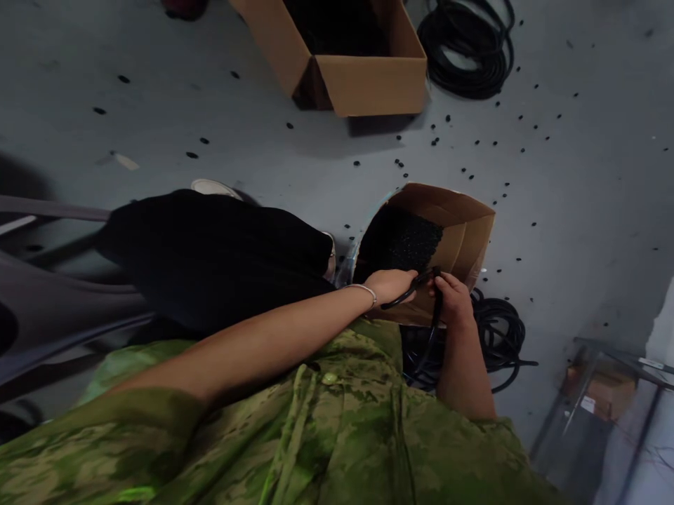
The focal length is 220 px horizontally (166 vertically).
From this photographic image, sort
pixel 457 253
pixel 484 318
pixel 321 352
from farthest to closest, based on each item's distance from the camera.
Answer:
pixel 484 318 > pixel 457 253 > pixel 321 352

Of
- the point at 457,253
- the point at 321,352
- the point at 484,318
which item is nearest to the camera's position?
the point at 321,352

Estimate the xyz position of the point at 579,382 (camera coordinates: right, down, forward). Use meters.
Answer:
(1.179, 0.882, 0.800)

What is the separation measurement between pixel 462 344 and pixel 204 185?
31.13 inches

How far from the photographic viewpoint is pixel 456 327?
34.4 centimetres

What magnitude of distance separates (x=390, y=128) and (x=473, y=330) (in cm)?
93.3

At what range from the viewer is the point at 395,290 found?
340mm

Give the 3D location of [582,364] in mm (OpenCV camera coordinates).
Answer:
(1313, 832, 871)

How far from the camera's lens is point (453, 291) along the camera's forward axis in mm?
366

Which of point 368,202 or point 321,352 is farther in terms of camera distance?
point 368,202

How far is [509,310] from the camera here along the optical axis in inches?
32.14

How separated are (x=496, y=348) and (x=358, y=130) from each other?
51.06 inches

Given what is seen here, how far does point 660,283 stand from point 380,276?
2289 mm

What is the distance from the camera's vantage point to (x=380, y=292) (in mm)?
331

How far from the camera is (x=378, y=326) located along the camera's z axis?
34.3 cm

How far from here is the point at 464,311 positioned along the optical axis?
345mm

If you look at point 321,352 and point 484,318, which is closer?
point 321,352

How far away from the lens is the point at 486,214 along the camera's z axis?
49.1 cm

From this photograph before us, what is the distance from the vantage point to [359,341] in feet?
0.988

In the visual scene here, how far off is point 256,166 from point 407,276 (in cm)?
70.4

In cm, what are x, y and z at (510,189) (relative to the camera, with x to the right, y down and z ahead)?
(78.3, -39.3, 84.6)

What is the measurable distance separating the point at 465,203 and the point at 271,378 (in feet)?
1.869
